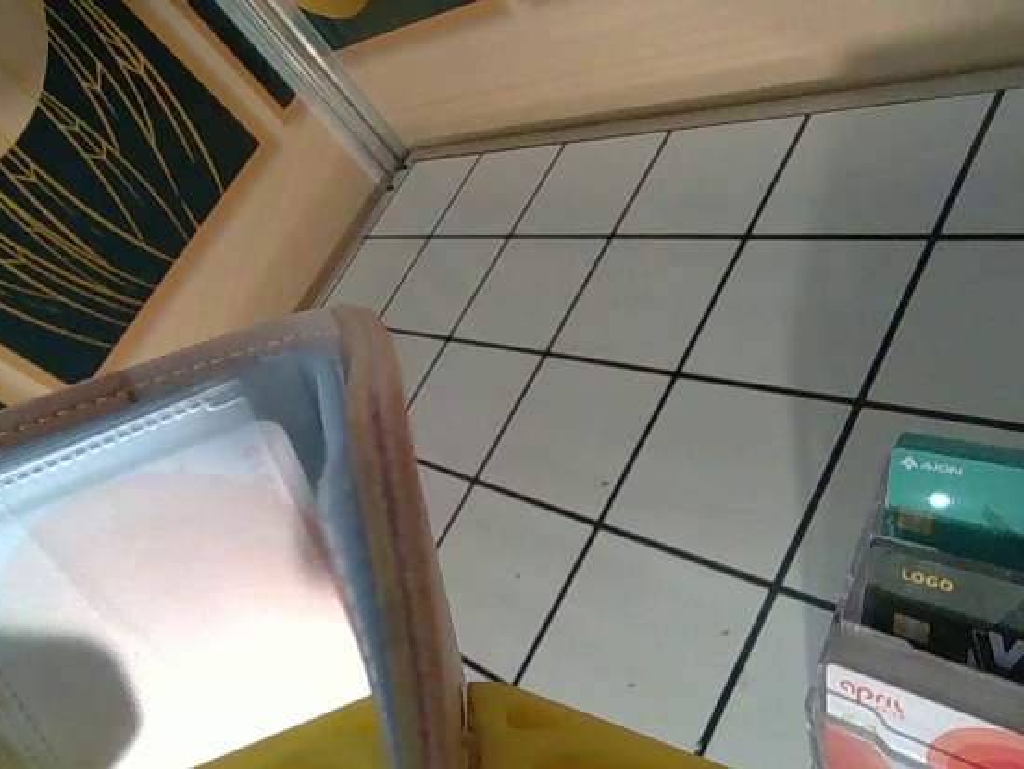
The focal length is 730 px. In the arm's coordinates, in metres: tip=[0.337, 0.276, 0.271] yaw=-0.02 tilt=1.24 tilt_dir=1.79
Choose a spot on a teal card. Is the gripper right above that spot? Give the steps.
Teal card: at (952, 497)
Spot straight below the gripper: below the picture
Gap right in the picture ≈ 0.084 m
Gap up in the picture ≈ 0.115 m
Picture right, in the arm's axes = (cos(yaw), sin(yaw)) = (cos(-0.02), sin(-0.02)) = (1.000, -0.020)
Picture up, in the arm's axes = (-sin(yaw), cos(yaw)) = (0.020, 1.000)
Move = gap right × picture right + gap up × picture up = 0.084 × (1.000, -0.020) + 0.115 × (0.020, 1.000) = (0.086, 0.113) m
Target = tip + move = (0.337, 0.276) + (0.086, 0.113) = (0.423, 0.389) m
Length of the move = √(0.086² + 0.113²) = 0.142 m
Lined up (within 0.02 m)? 0.142 ≥ 0.02, so no
